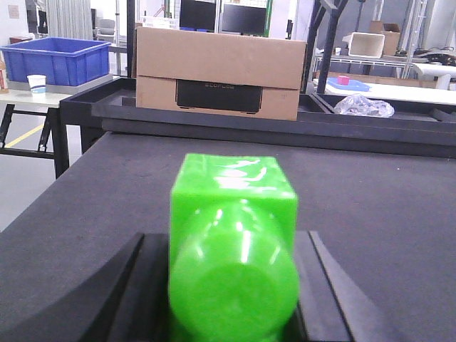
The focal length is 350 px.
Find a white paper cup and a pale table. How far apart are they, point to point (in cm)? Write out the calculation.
White paper cup: pixel (35, 83), depth ≈ 137.3 cm
Pale table: pixel (50, 98), depth ≈ 137.8 cm
Gap in the image plane ≈ 7.7 cm
Depth gap = 137.8 - 137.3 = 0.5 cm
Distance = √(gap in the image plane² + depth gap²) = √(7.7² + 0.5²) = 7.7 cm
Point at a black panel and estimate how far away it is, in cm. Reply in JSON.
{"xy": [219, 97], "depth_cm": 96.7}
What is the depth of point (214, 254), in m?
0.076
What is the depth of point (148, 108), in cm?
94.5
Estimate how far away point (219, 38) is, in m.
0.925
